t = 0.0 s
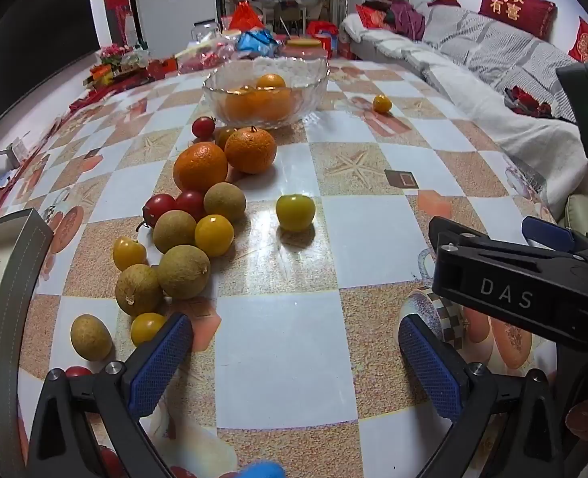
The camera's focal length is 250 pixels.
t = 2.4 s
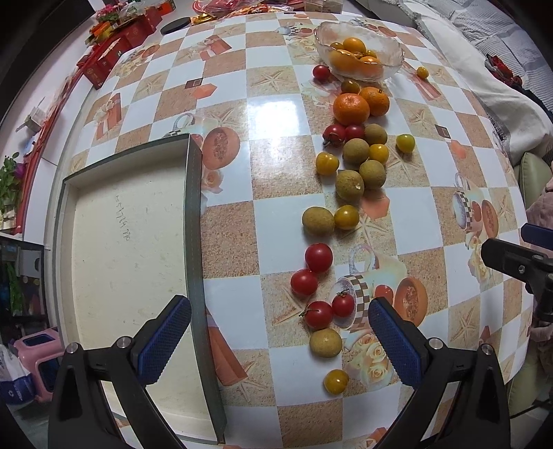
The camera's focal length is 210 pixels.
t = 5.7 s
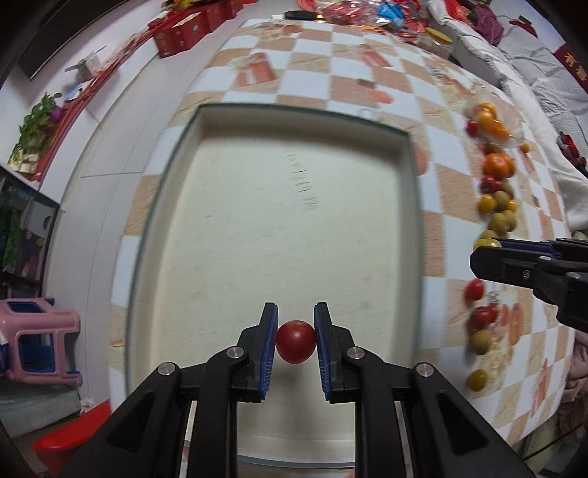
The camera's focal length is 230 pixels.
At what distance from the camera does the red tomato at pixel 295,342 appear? 11.4 cm
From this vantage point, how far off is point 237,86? 22.7 cm
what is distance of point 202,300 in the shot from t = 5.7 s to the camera 16.6 cm
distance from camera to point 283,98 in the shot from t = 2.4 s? 21.1 cm
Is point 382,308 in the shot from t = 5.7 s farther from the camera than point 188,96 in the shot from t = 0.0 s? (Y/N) N
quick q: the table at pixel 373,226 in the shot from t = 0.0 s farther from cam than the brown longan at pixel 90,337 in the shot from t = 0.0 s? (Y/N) Y
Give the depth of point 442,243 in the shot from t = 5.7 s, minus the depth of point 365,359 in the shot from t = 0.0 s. 8.7 cm
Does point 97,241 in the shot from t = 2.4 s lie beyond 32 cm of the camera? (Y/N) N
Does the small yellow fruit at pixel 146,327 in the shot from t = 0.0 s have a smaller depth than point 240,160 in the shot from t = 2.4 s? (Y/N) Y
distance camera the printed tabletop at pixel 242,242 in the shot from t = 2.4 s 18.4 cm
